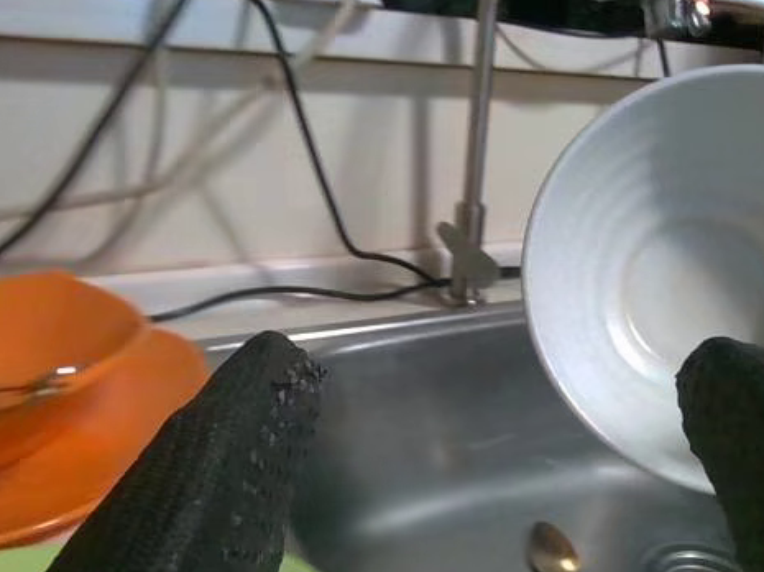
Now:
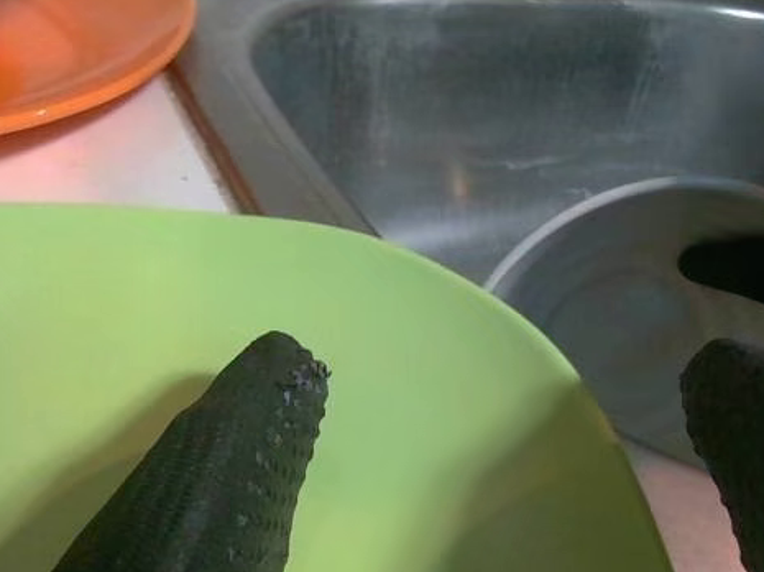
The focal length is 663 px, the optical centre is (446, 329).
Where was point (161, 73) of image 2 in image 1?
hidden
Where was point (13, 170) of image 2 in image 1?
hidden
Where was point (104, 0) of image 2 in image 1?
[156, 392]
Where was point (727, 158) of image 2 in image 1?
hidden
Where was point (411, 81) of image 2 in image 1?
[380, 397]
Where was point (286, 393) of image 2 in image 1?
on the gripper
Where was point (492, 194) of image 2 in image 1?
[461, 470]
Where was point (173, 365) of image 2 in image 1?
out of view
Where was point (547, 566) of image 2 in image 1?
out of view
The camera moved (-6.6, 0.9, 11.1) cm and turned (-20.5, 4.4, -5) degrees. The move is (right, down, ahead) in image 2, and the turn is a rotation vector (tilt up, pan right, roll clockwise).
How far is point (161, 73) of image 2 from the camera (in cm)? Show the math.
Same point in image 1: hidden, so can't triangulate
Estimated depth ~ 22.6 cm
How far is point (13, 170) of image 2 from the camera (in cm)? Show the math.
Same point in image 1: hidden, so can't triangulate
Estimated depth ~ 17.3 cm
